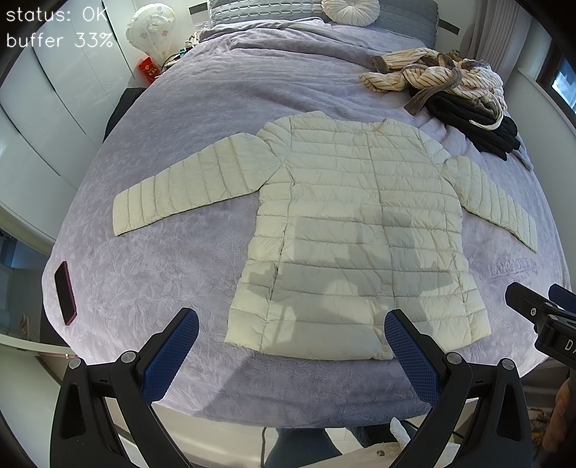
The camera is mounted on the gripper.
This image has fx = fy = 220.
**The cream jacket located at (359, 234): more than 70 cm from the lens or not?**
nope

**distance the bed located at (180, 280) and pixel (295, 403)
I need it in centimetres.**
26.3 cm

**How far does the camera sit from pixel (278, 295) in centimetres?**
29.2 cm

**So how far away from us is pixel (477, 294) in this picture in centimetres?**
29.1 cm

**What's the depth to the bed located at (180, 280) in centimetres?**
33.8 cm

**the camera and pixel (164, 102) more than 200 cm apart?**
nope

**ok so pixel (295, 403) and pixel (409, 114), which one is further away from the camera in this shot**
pixel (409, 114)

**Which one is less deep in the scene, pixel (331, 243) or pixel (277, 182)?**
pixel (331, 243)

